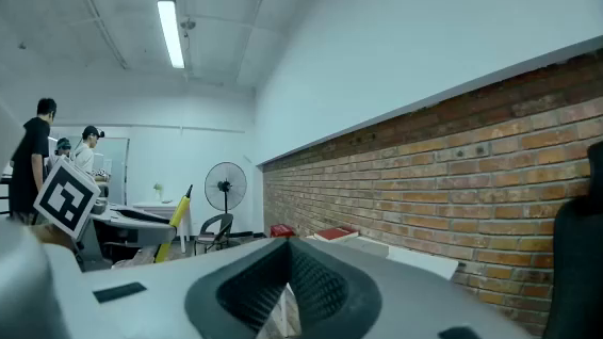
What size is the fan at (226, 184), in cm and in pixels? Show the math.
True size ≈ 72.7 cm
Opposite edges: (212, 206), (238, 167)
Apparent size = √((238 − 212)² + (206 − 167)²) = 47 px
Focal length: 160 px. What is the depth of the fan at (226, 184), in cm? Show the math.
Depth = focal length × true size / apparent size = 160 × 72.7 / 47 = 247.5 cm
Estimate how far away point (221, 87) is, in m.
3.007
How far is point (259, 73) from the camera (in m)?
2.784
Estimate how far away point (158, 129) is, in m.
2.433
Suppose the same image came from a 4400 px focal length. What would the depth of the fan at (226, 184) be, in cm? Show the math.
Depth = focal length × true size / apparent size = 4400 × 72.7 / 47 = 6806.0 cm
